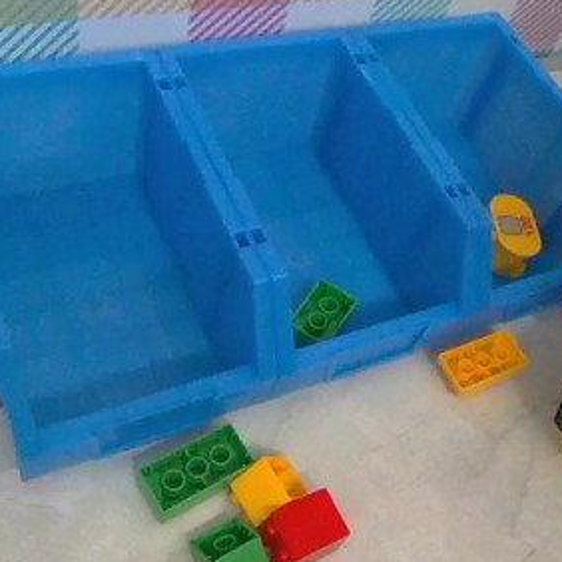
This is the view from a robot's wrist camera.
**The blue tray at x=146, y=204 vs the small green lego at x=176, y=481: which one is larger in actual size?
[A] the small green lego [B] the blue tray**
B

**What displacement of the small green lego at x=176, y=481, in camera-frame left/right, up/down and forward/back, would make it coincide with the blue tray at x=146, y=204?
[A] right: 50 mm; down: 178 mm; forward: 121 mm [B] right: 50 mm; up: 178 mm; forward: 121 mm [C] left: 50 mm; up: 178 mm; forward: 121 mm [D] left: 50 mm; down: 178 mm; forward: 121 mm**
C

